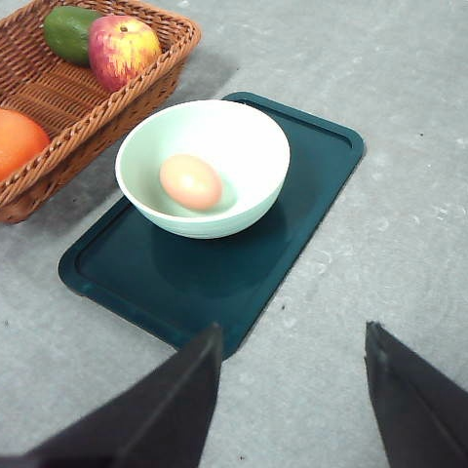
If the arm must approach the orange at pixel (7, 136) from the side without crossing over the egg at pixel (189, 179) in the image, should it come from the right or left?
left
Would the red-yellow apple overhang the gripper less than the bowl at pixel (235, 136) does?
yes
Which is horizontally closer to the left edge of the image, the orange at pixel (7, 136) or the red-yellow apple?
the orange
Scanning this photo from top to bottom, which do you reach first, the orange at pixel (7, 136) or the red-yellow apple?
the red-yellow apple
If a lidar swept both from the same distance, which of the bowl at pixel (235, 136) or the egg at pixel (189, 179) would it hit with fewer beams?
the egg
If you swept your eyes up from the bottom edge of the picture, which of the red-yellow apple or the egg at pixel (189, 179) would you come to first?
the egg
